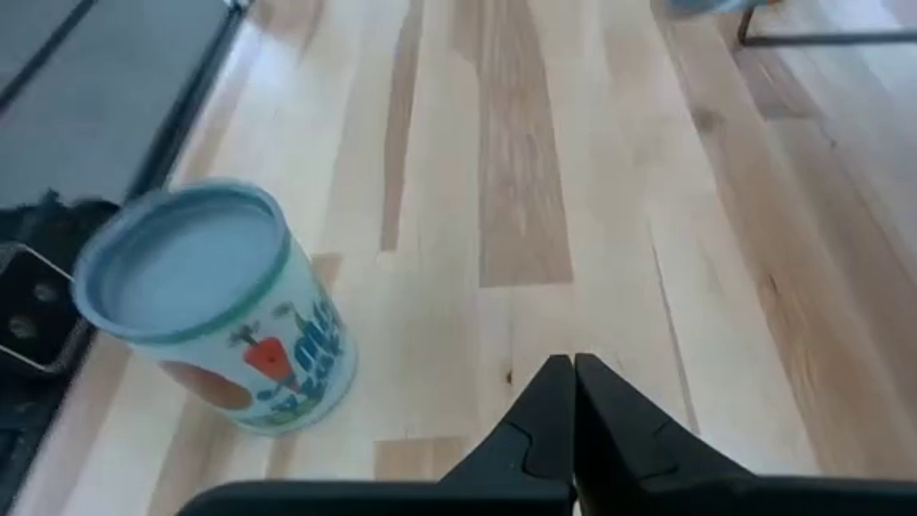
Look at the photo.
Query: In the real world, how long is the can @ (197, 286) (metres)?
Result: 0.102
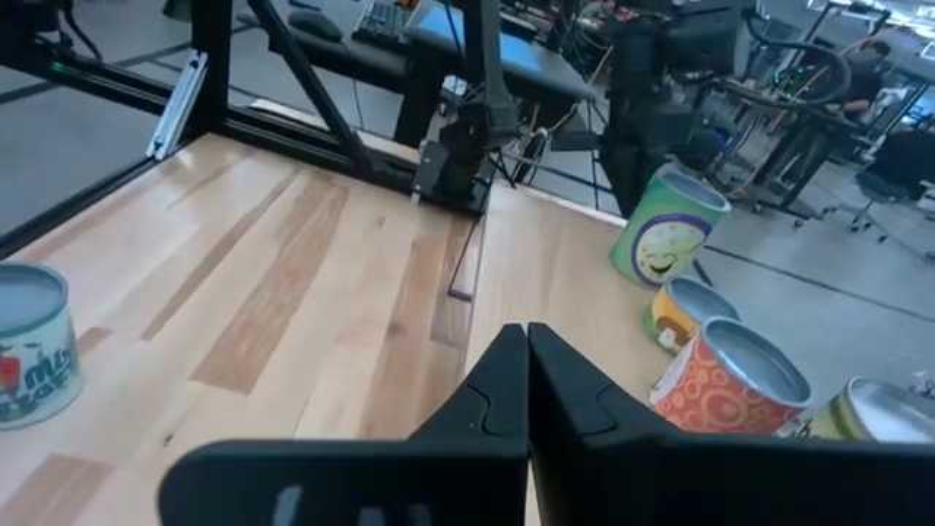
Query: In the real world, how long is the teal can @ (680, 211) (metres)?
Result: 0.103
